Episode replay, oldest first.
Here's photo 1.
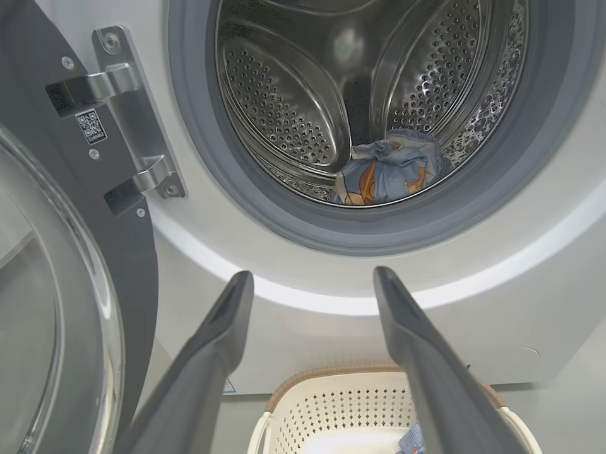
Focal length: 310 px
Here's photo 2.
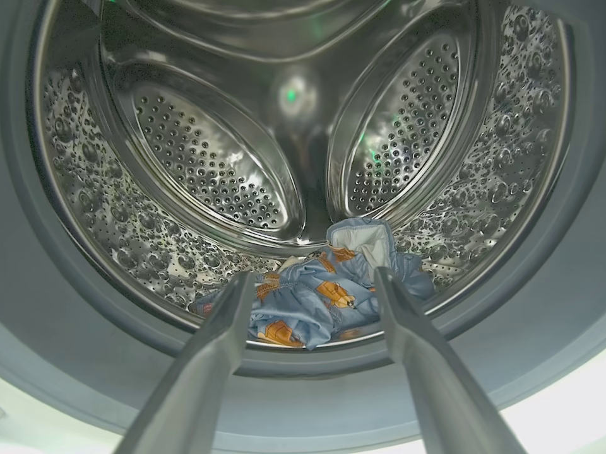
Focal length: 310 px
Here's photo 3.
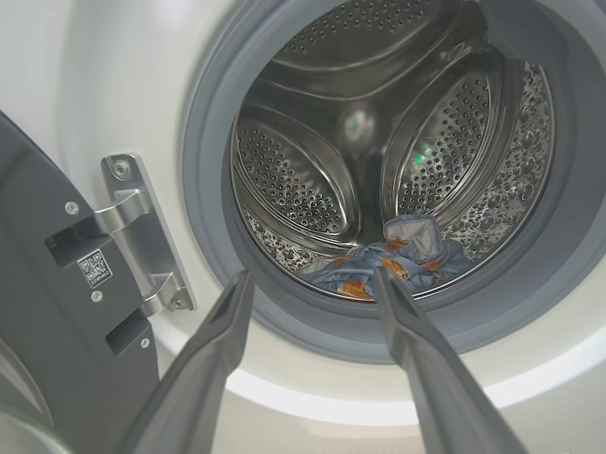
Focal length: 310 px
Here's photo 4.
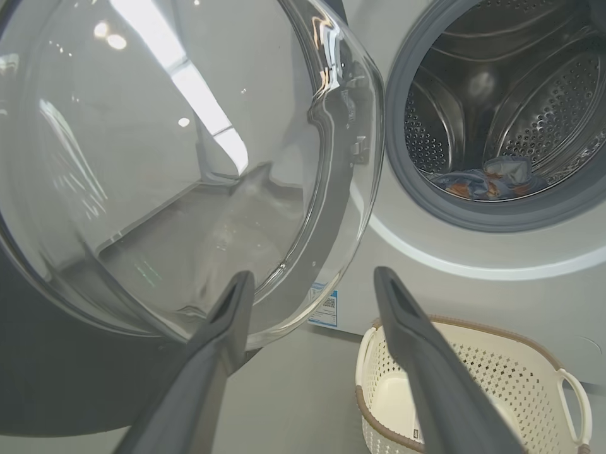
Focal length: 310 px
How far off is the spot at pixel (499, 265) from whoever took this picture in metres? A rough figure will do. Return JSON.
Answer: {"result_m": 0.49}
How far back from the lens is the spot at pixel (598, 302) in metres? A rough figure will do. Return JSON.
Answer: {"result_m": 0.45}
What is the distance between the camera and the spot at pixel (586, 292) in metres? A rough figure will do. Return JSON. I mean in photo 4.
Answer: {"result_m": 0.45}
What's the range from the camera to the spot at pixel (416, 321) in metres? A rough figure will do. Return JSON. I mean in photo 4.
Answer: {"result_m": 0.08}
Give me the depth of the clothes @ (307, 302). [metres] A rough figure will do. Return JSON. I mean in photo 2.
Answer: {"result_m": 0.27}
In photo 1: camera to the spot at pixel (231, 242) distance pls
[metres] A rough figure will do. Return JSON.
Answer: {"result_m": 0.33}
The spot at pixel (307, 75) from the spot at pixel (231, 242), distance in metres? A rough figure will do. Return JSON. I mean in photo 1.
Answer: {"result_m": 0.37}
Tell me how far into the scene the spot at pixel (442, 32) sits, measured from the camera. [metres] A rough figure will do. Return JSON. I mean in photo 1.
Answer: {"result_m": 0.51}
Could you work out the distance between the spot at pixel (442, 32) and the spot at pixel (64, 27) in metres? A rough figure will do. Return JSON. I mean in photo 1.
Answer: {"result_m": 0.53}
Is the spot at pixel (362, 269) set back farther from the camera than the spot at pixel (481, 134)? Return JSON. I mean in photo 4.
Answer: {"result": false}
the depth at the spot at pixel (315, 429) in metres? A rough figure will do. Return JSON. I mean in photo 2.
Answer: {"result_m": 0.21}
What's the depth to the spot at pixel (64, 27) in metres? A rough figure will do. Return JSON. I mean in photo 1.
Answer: {"result_m": 0.22}
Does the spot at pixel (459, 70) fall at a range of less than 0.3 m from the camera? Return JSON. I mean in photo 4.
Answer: {"result": false}
